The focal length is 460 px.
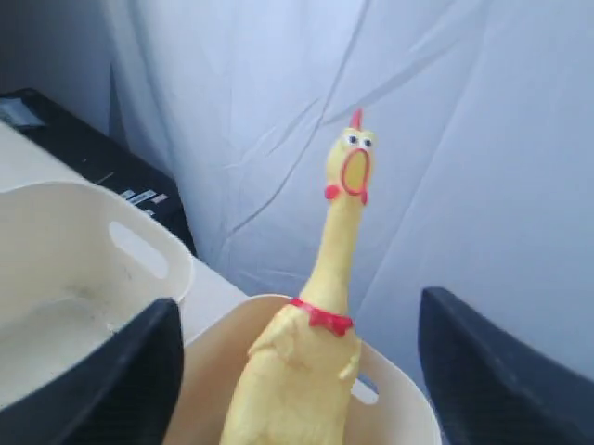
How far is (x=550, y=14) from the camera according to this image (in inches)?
14.82

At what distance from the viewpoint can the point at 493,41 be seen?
0.408m

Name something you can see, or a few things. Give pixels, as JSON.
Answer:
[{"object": "chicken", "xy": [303, 379]}]

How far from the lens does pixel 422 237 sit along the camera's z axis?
20.42 inches

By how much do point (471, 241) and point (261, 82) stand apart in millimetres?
317

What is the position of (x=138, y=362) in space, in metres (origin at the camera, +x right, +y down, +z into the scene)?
(-0.031, 0.031, 0.091)

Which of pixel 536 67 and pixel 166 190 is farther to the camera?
pixel 166 190

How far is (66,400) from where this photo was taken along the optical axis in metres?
0.073

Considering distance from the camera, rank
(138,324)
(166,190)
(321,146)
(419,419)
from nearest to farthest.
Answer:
(138,324) → (419,419) → (321,146) → (166,190)

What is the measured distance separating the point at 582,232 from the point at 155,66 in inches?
23.49

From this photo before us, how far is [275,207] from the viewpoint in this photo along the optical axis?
63.6 cm

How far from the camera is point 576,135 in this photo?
39.9 centimetres

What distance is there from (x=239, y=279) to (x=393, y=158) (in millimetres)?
344

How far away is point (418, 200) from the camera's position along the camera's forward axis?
0.504 m

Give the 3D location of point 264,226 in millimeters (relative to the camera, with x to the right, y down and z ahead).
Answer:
(-45, 33, 660)

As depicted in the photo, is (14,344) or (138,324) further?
(14,344)

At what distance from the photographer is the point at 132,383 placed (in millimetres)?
88

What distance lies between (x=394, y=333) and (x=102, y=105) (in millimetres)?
744
